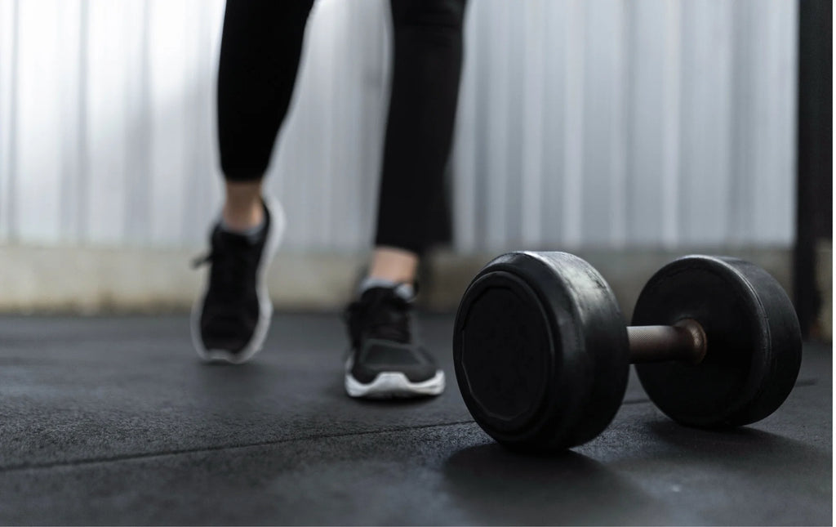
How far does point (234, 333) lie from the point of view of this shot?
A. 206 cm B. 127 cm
B
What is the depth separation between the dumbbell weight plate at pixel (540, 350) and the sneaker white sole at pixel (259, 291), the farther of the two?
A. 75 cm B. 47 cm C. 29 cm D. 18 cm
B
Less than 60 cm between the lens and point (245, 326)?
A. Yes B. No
B
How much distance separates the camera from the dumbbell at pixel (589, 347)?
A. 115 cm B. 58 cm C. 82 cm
C
